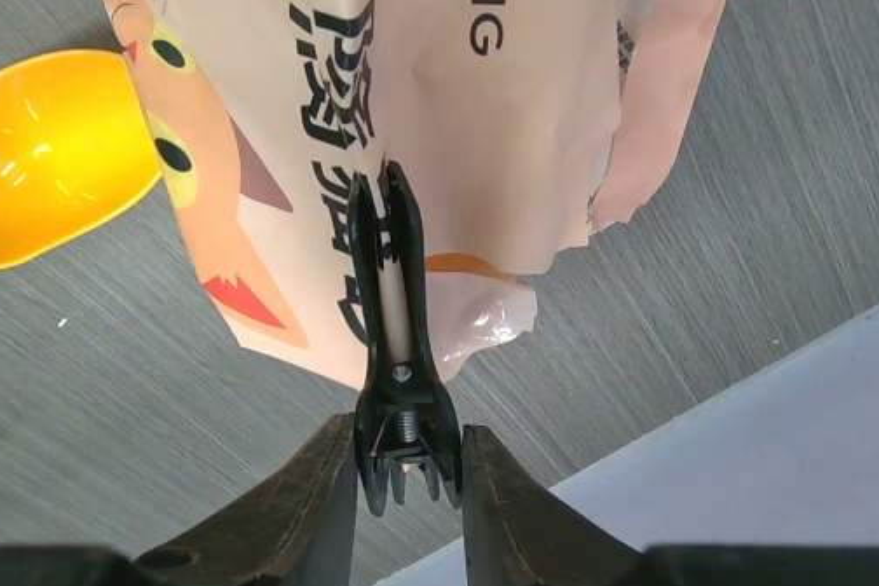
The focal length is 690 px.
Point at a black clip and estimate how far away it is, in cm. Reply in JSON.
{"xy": [405, 407], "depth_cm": 14.6}
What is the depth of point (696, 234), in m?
0.339
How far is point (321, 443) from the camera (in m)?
0.123
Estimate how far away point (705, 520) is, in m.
0.400
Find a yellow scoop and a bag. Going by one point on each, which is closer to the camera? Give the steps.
Yellow scoop: pixel (32, 156), depth ≈ 26.4 cm
Bag: pixel (517, 63), depth ≈ 14.3 cm
Depths: 14.3 < 26.4
Answer: bag
